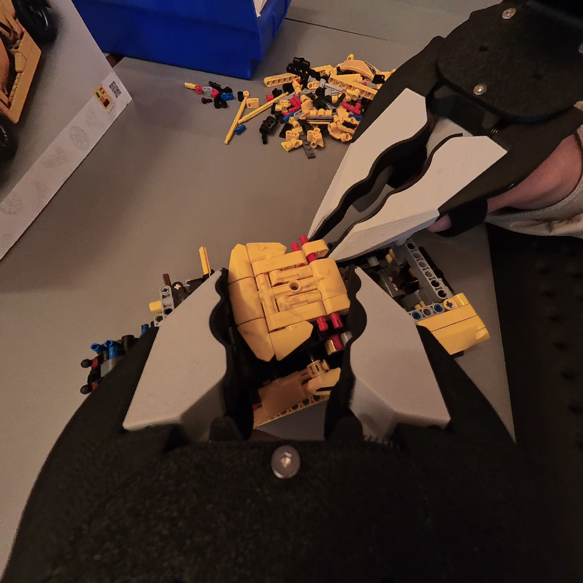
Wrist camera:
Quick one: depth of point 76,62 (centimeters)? 23.5 centimetres
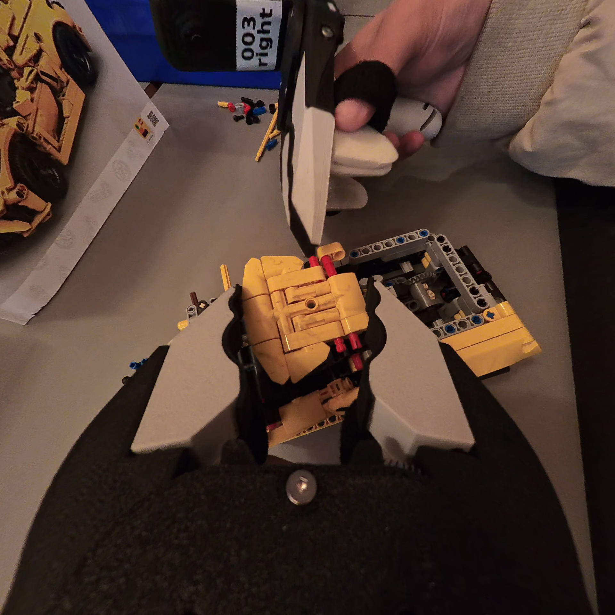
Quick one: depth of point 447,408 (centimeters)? 6.9 centimetres
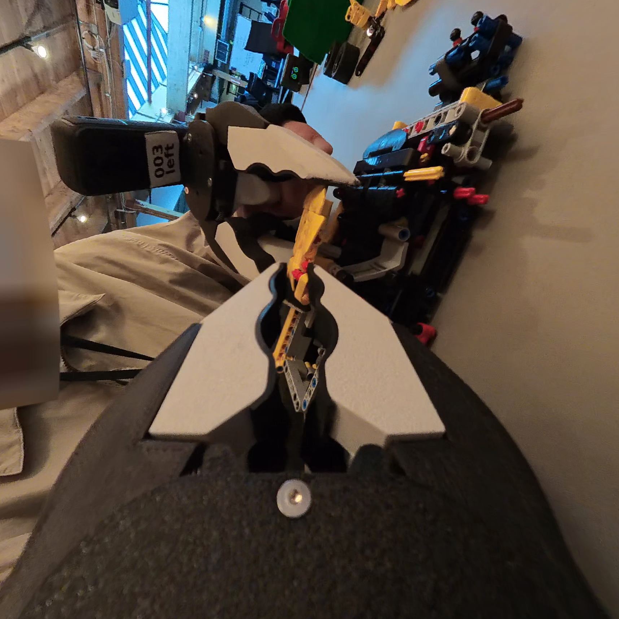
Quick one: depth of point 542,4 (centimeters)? 13.6 centimetres
